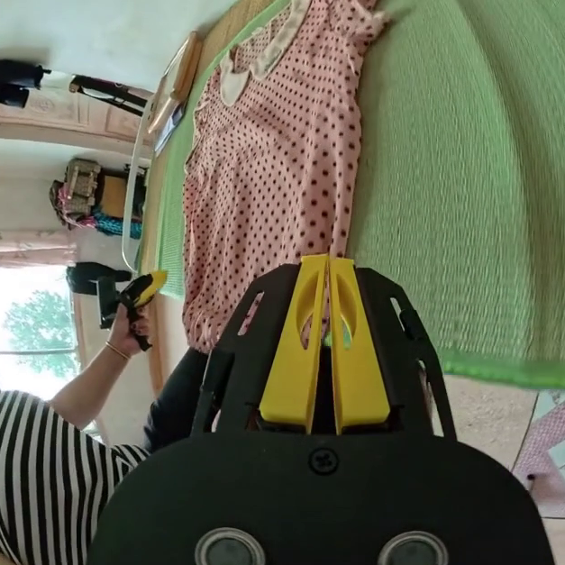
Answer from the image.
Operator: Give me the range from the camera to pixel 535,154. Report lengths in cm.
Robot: 11.2 cm.
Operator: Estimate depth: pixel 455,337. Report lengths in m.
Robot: 0.175 m.
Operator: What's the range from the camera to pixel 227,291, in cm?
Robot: 42.0 cm.
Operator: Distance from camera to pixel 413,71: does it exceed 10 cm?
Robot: Yes.
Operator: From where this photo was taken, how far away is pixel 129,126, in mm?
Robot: 1609 mm.
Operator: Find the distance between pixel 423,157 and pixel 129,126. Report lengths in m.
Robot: 2.266 m.
